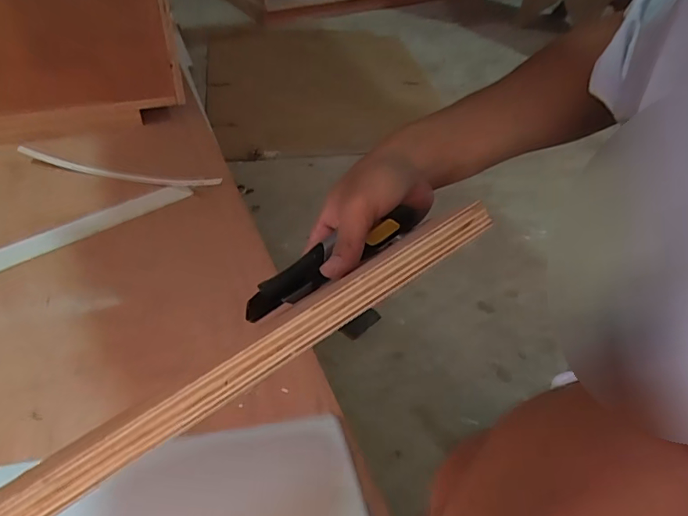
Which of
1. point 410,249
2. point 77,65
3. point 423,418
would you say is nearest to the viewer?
point 410,249

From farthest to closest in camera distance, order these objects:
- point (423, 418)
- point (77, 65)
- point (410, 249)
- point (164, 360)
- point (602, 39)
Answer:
point (77, 65) > point (423, 418) > point (164, 360) > point (602, 39) > point (410, 249)

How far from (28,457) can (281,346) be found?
42.6cm

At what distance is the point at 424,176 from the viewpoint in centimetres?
38.9

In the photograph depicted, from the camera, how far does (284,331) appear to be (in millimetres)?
280

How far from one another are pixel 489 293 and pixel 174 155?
77.4cm

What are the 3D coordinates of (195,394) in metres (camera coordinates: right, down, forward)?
(-0.084, 0.077, 0.263)

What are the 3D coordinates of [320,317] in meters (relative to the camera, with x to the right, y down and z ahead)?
(-0.014, 0.037, 0.286)

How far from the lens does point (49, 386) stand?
572 millimetres

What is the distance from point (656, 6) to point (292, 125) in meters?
1.23

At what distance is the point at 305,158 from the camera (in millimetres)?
1196

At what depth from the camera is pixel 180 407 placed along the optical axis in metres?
0.26

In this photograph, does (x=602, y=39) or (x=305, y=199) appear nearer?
(x=602, y=39)

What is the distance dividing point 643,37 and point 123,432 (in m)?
0.45

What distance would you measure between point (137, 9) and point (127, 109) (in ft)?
0.67

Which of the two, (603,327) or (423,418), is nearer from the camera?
(423,418)

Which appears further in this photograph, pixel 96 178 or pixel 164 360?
pixel 96 178

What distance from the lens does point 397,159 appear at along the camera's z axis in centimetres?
37.6

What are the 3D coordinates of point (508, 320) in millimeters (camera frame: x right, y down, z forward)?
(308, 116, 882)

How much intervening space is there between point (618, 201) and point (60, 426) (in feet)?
3.77

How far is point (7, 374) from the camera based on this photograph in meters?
0.58

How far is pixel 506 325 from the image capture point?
0.87 meters

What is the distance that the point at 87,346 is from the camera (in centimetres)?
61.4
